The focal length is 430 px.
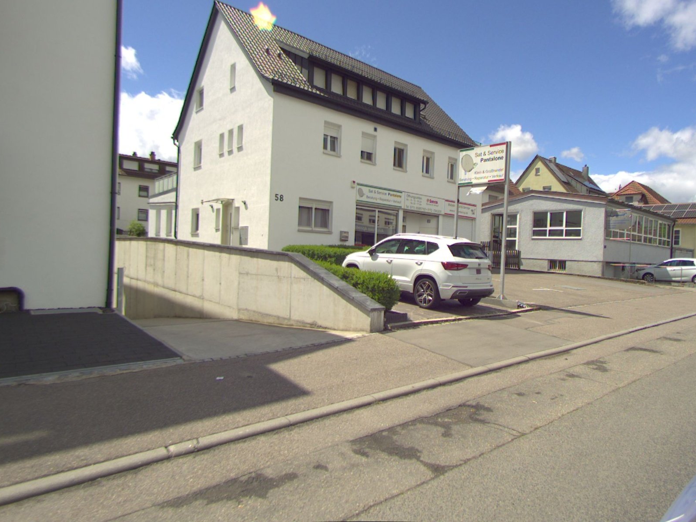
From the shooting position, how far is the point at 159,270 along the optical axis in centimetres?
1722

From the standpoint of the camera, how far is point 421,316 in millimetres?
8534

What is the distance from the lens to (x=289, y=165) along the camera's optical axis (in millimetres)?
17403

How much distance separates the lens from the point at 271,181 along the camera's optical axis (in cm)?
1693

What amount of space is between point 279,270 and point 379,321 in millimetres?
3348

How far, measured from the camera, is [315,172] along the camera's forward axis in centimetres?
1817

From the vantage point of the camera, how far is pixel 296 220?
17.7 m

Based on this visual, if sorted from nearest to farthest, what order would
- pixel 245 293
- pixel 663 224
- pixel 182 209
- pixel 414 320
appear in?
pixel 414 320 < pixel 245 293 < pixel 182 209 < pixel 663 224

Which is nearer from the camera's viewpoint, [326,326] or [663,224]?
[326,326]

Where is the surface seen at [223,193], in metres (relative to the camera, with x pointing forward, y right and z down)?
(20.42, -5.80, -3.03)

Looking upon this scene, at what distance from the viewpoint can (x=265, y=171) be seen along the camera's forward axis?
677 inches

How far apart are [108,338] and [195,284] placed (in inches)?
303

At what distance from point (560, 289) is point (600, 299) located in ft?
6.49

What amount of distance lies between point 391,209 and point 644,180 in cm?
5845

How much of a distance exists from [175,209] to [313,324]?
64.4 ft

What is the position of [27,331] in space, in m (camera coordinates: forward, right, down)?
(6.76, -4.84, 1.02)

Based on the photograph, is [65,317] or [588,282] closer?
[65,317]

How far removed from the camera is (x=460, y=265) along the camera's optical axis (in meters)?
9.22

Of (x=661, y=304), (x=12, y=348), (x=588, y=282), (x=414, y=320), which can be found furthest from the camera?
(x=588, y=282)

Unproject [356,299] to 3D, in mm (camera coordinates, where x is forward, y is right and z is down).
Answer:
(7628, 151, 645)

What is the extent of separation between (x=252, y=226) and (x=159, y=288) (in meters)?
4.23

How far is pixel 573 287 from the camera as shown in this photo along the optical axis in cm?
1565
